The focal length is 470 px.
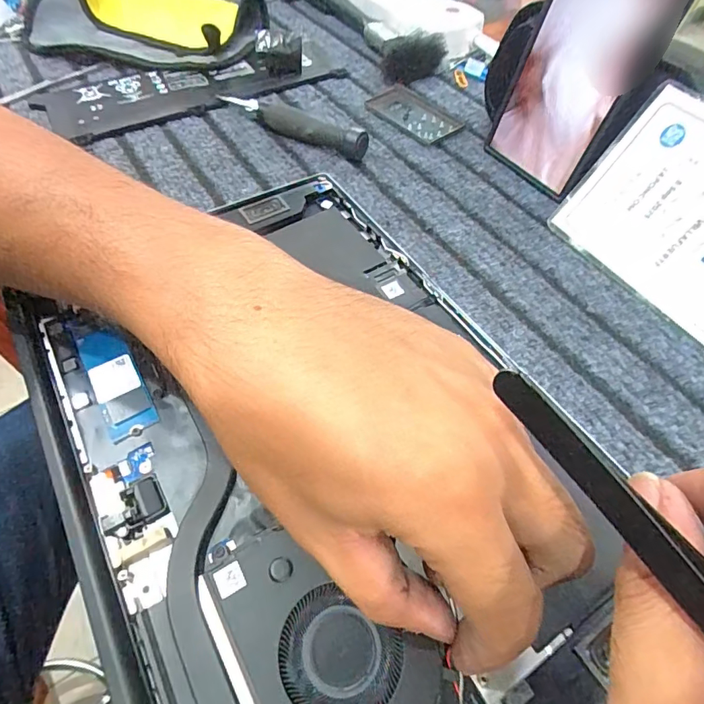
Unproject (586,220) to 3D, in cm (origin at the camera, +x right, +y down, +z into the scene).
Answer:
(15.0, -8.4, 29.8)

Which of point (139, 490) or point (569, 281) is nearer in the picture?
point (139, 490)

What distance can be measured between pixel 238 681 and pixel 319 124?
345 millimetres

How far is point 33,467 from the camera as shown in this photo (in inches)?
17.67

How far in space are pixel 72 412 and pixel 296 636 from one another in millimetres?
143

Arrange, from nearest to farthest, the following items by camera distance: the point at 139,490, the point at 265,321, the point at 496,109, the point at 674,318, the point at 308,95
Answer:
the point at 265,321 < the point at 139,490 < the point at 674,318 < the point at 496,109 < the point at 308,95

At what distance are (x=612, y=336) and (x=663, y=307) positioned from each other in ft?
0.13

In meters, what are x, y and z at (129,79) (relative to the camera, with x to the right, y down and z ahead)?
(-0.200, -0.244, 0.418)

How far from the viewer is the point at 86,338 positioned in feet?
0.80

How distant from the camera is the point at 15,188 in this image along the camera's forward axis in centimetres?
15.9

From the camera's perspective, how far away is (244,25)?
0.44 m

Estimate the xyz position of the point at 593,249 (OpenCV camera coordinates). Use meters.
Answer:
(0.154, -0.065, 0.297)

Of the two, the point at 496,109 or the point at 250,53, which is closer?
the point at 496,109

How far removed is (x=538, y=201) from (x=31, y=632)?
1.823ft

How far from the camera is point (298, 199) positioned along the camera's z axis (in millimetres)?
310

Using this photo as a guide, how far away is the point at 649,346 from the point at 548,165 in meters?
0.15

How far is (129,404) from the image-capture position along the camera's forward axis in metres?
0.22

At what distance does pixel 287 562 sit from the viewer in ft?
0.59

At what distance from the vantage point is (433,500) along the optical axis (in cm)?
10.4

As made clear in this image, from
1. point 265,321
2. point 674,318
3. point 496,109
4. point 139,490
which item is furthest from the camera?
point 496,109

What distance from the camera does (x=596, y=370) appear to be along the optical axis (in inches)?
9.75

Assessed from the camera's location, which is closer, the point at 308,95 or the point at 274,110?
the point at 274,110

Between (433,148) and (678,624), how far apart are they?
0.35 meters
